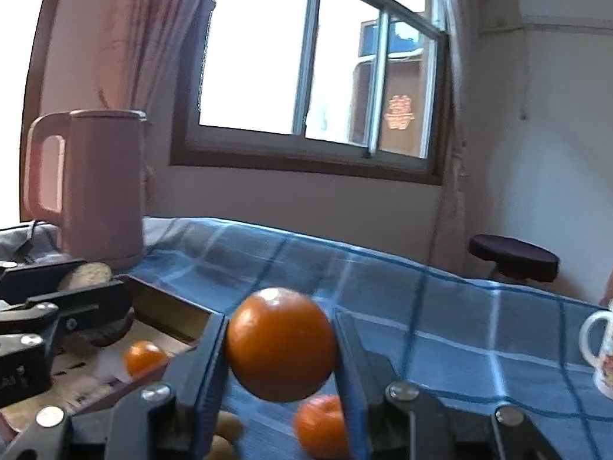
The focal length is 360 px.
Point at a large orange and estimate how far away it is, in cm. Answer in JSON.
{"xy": [280, 338], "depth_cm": 9.6}
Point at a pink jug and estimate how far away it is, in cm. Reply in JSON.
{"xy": [100, 192], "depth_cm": 45.8}
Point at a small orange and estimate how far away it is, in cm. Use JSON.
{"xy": [142, 357], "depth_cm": 24.6}
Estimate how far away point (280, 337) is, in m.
0.096
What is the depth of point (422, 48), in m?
2.094
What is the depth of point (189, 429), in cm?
6.6
